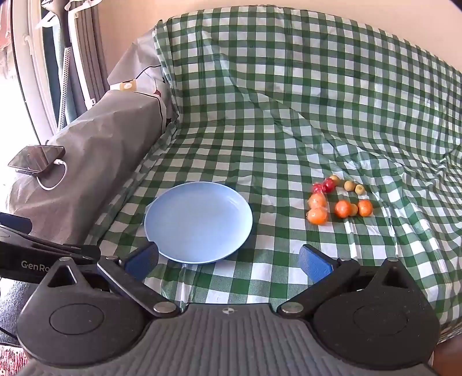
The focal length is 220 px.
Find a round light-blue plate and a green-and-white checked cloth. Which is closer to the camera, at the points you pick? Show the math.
Round light-blue plate: at (199, 223), depth ~ 39.9 cm
Green-and-white checked cloth: at (288, 116), depth ~ 60.7 cm
Depths: 39.9 < 60.7
Closer: round light-blue plate
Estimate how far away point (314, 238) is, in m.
0.375
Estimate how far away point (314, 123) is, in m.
0.627
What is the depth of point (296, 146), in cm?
58.5
